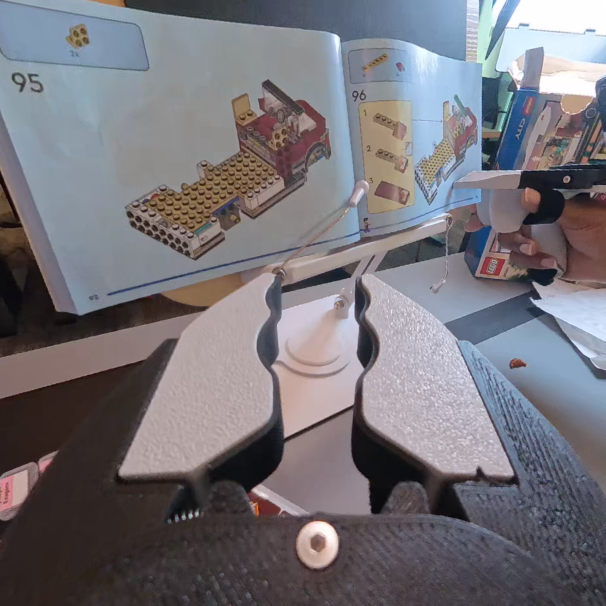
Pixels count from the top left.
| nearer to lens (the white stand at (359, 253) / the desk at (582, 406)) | white stand |
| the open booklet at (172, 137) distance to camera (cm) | 17.6 |
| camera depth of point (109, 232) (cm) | 17.2 |
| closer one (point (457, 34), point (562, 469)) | point (562, 469) |
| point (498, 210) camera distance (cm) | 32.3 |
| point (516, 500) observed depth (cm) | 5.7 |
